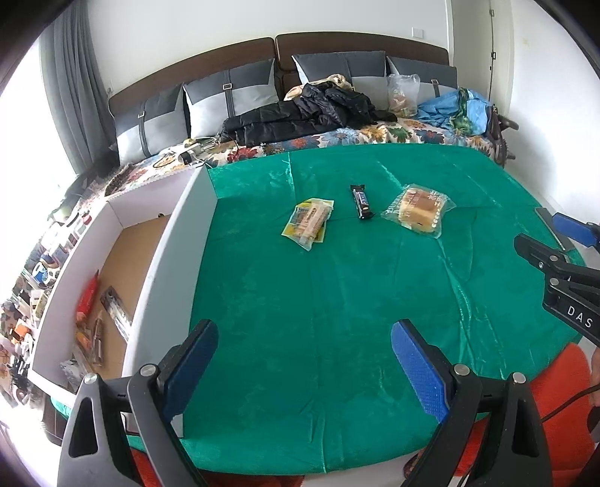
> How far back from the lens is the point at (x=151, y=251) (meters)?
The distance from the camera to the point at (x=151, y=251) is 0.415m.
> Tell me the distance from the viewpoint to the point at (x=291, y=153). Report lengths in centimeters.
In camera coordinates, the point at (x=291, y=153) has a depth of 63.4cm.
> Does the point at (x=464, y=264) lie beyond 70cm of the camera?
No
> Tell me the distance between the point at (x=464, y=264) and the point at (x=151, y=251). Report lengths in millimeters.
Going straight from the point at (x=464, y=264) to the point at (x=151, y=251) covers 598mm.
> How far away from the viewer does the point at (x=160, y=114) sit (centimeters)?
The camera sees the point at (x=160, y=114) at a depth of 103.0cm.
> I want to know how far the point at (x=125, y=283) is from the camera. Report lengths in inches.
The point at (x=125, y=283) lies at roughly 14.2in from the camera.
